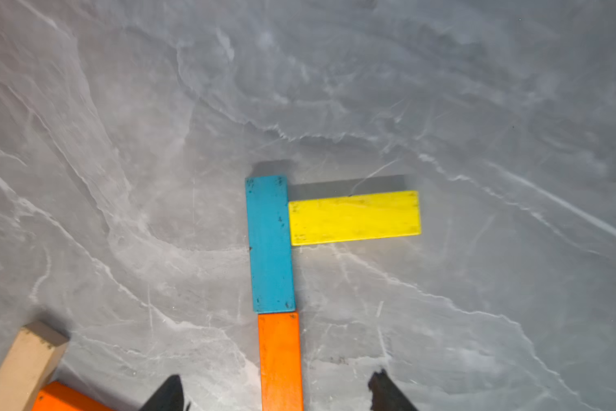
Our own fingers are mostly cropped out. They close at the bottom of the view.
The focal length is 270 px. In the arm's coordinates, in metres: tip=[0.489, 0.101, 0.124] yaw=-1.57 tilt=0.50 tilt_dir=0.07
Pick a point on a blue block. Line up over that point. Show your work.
Blue block: pixel (269, 245)
Going straight down, the gripper lands at: (285, 316)
Gap right in the picture ≈ -0.012 m
Gap up in the picture ≈ 0.046 m
Picture right, in the arm's axes = (cos(yaw), sin(yaw)) = (cos(-1.57), sin(-1.57)) = (0.001, -1.000)
Picture up, in the arm's axes = (-sin(yaw), cos(yaw)) = (1.000, 0.001)
Move = gap right × picture right + gap up × picture up = -0.012 × (0.001, -1.000) + 0.046 × (1.000, 0.001) = (0.046, 0.012) m
New position = tip + move = (0.489, 0.101) + (0.046, 0.012) = (0.535, 0.113) m
Length of the move = √(0.046² + 0.012²) = 0.048 m
Lined up to begin with (within 0.02 m)? 0.048 ≥ 0.02, so no
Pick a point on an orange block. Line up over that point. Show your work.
Orange block: pixel (280, 330)
Going straight down, the gripper lands at: (285, 316)
Gap right in the picture ≈ -0.004 m
Gap up in the picture ≈ -0.010 m
Picture right, in the arm's axes = (cos(yaw), sin(yaw)) = (cos(-1.57), sin(-1.57)) = (0.001, -1.000)
Picture up, in the arm's axes = (-sin(yaw), cos(yaw)) = (1.000, 0.001)
Move = gap right × picture right + gap up × picture up = -0.004 × (0.001, -1.000) + (-0.010) × (1.000, 0.001) = (-0.010, 0.004) m
New position = tip + move = (0.489, 0.101) + (-0.010, 0.004) = (0.479, 0.105) m
Length of the move = √((-0.010)² + 0.004²) = 0.011 m
Lined up to begin with (within 0.02 m)? 0.011 < 0.02, so yes
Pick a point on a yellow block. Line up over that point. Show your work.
Yellow block: pixel (369, 216)
Going straight down, the gripper lands at: (285, 316)
Gap right in the picture ≈ 0.059 m
Gap up in the picture ≈ 0.066 m
Picture right, in the arm's axes = (cos(yaw), sin(yaw)) = (cos(-1.57), sin(-1.57)) = (0.001, -1.000)
Picture up, in the arm's axes = (-sin(yaw), cos(yaw)) = (1.000, 0.001)
Move = gap right × picture right + gap up × picture up = 0.059 × (0.001, -1.000) + 0.066 × (1.000, 0.001) = (0.066, -0.059) m
New position = tip + move = (0.489, 0.101) + (0.066, -0.059) = (0.555, 0.042) m
Length of the move = √(0.066² + (-0.059)²) = 0.089 m
Lined up to begin with (within 0.02 m)? 0.089 ≥ 0.02, so no
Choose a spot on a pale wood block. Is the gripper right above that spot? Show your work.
Pale wood block: pixel (38, 347)
Going straight down, the gripper lands at: (285, 316)
Gap right in the picture ≈ -0.179 m
Gap up in the picture ≈ -0.025 m
Picture right, in the arm's axes = (cos(yaw), sin(yaw)) = (cos(-1.57), sin(-1.57)) = (0.001, -1.000)
Picture up, in the arm's axes = (-sin(yaw), cos(yaw)) = (1.000, 0.001)
Move = gap right × picture right + gap up × picture up = -0.179 × (0.001, -1.000) + (-0.025) × (1.000, 0.001) = (-0.025, 0.179) m
New position = tip + move = (0.489, 0.101) + (-0.025, 0.179) = (0.464, 0.280) m
Length of the move = √((-0.025)² + 0.179²) = 0.181 m
Lined up (within 0.02 m)? 0.181 ≥ 0.02, so no
